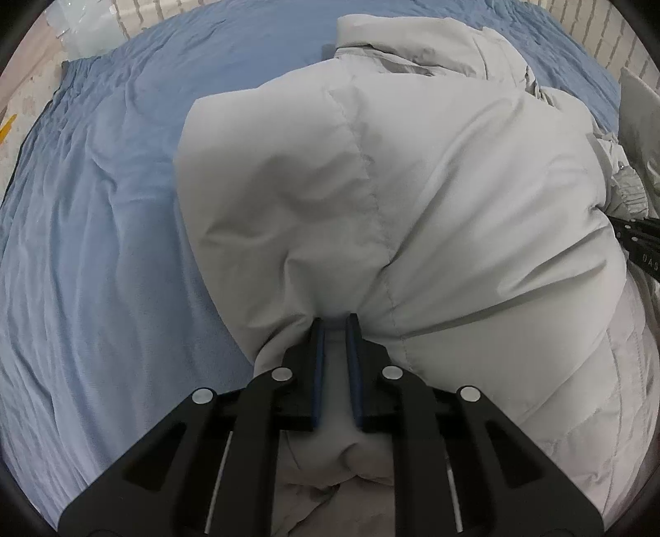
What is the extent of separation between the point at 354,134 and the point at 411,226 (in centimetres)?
4.7

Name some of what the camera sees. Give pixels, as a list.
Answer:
- blue bedsheet [103,248]

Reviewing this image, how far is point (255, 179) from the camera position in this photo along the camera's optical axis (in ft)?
0.323

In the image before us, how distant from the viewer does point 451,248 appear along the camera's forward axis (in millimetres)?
95

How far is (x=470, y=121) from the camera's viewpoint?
97mm

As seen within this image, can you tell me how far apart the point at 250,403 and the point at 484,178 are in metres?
0.125

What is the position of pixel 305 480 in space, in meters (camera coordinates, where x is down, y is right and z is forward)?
(0.078, -0.010, 0.073)

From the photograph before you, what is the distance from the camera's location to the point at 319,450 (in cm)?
7.1

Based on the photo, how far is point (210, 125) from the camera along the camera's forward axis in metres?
0.107

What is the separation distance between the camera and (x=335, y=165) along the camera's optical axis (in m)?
0.097

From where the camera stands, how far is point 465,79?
11.5 cm

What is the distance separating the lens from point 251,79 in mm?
204

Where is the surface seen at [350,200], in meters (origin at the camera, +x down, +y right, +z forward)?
(-0.028, 0.007, 0.099)

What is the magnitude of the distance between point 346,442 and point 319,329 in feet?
0.148

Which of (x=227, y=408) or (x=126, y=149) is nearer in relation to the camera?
(x=227, y=408)

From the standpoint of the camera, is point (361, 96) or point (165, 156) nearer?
point (361, 96)

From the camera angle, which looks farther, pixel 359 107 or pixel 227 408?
pixel 359 107

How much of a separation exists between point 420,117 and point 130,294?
0.650 ft
